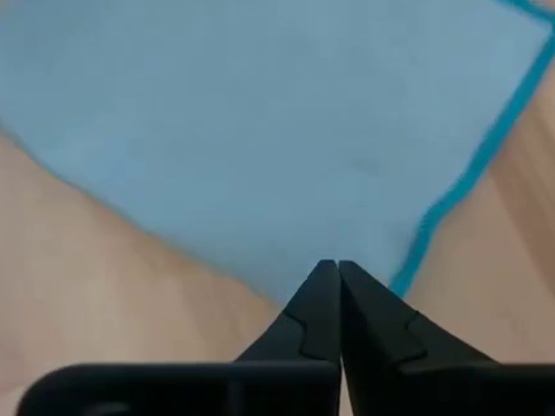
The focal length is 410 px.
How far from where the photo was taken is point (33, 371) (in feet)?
0.574

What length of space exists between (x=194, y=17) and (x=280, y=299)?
12.9 cm

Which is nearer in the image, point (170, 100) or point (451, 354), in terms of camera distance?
point (451, 354)

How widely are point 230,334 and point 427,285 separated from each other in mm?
78

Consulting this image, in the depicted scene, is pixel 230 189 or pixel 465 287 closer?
pixel 465 287

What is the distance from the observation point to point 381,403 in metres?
0.066

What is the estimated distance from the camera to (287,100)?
0.171 m

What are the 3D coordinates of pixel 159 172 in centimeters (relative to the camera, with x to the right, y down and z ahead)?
(-4.9, -1.5, 17.7)

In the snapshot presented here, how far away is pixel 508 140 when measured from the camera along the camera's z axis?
152 mm

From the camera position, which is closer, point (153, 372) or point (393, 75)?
point (153, 372)

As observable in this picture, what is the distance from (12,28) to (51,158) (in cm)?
7.1

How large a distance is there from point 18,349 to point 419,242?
171 millimetres

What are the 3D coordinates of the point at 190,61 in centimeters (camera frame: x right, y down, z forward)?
(-3.8, -6.5, 18.2)

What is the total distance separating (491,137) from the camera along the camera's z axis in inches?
6.02

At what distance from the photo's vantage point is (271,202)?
6.53 inches

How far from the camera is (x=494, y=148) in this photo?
0.152 meters

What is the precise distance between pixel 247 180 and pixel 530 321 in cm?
11.9

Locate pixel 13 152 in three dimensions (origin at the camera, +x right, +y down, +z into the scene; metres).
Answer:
(-0.120, -0.025, 0.193)

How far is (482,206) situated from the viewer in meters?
0.150

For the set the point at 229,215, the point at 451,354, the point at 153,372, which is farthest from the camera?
the point at 229,215

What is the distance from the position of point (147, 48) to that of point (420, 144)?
127mm

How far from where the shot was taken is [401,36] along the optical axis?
165mm

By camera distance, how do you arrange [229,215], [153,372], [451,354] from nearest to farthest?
[153,372]
[451,354]
[229,215]
